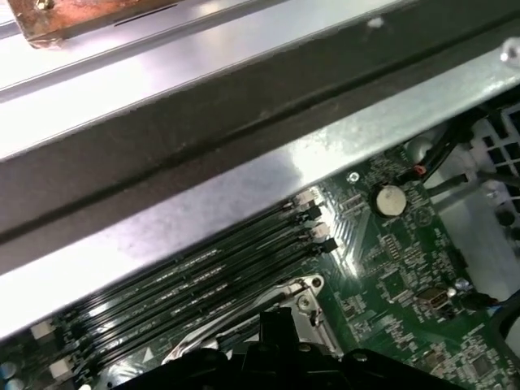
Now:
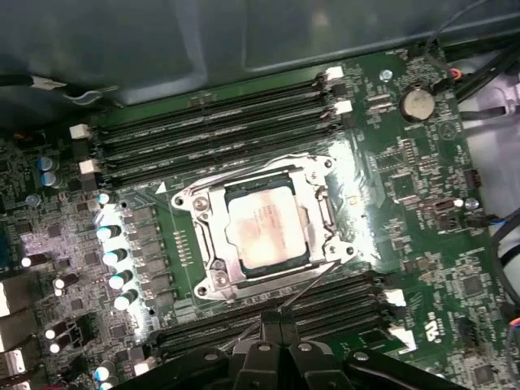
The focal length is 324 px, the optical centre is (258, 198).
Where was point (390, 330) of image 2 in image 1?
out of view
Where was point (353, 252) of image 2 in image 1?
hidden
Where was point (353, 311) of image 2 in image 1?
out of view
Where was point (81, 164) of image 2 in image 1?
[53, 366]
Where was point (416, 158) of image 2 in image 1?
[400, 252]
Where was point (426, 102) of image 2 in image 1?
[398, 197]
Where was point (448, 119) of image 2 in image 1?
[420, 205]
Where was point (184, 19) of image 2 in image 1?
hidden
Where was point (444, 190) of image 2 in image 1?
[433, 277]
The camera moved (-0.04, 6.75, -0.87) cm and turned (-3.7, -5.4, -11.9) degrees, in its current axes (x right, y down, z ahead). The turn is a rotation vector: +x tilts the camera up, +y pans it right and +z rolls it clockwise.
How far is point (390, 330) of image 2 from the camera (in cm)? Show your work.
Match in image 1: out of view, so can't triangulate
Depth: about 18.6 cm
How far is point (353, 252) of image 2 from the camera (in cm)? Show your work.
Match in image 1: hidden, so can't triangulate
Depth: about 20.2 cm
